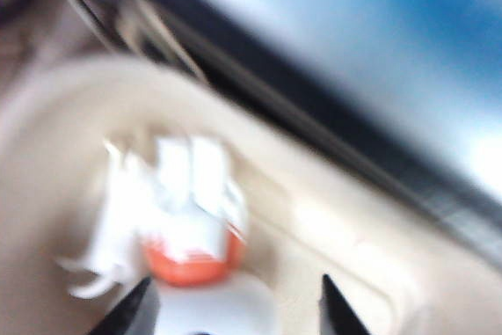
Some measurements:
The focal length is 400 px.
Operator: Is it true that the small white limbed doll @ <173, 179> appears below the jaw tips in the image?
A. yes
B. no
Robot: B. no
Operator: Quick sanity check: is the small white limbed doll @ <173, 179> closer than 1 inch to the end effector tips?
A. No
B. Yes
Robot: A. No
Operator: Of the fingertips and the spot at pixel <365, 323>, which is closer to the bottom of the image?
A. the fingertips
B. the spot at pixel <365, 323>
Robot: B. the spot at pixel <365, 323>
